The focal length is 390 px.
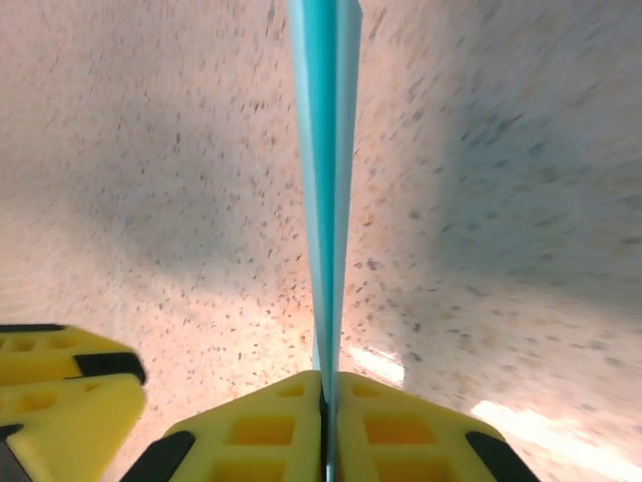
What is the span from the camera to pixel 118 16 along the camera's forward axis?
0.24 metres

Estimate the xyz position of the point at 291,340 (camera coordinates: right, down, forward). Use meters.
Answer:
(-0.015, 0.045, 0.185)

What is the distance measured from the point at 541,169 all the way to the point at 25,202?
0.42 meters

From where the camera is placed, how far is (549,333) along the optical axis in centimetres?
12.1

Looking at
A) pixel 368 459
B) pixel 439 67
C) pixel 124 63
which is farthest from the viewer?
pixel 124 63

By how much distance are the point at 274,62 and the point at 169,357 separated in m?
0.19

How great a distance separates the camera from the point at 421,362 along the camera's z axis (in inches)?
5.79

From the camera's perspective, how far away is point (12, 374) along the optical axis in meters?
0.13

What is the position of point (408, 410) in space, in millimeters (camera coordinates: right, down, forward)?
(15, 29, 70)

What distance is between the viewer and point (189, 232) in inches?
8.71

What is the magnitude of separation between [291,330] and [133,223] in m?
0.14

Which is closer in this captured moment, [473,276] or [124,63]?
[473,276]

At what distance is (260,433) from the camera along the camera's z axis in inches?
2.79

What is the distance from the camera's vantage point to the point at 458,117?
0.13m

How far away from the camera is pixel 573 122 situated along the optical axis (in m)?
0.11

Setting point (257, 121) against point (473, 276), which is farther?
point (257, 121)

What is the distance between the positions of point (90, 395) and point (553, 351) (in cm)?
14.5
